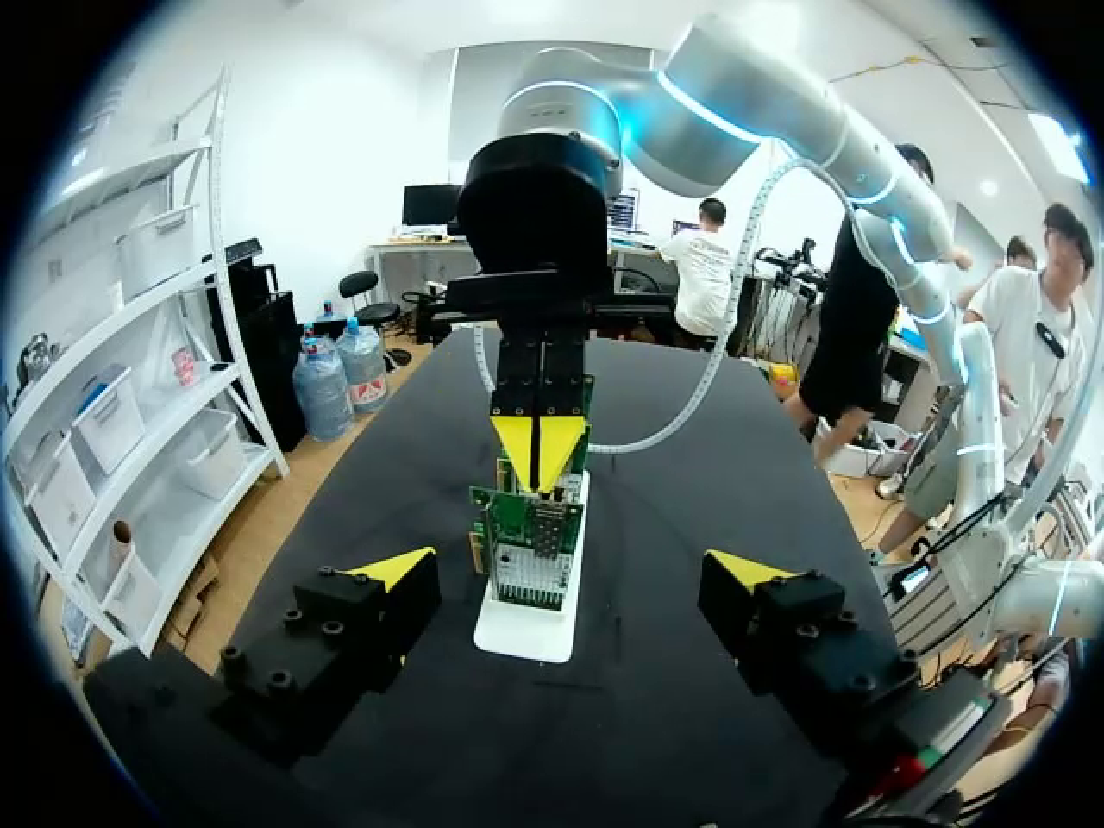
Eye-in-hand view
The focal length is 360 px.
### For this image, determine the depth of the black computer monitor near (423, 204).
237 centimeters

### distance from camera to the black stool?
188 centimeters

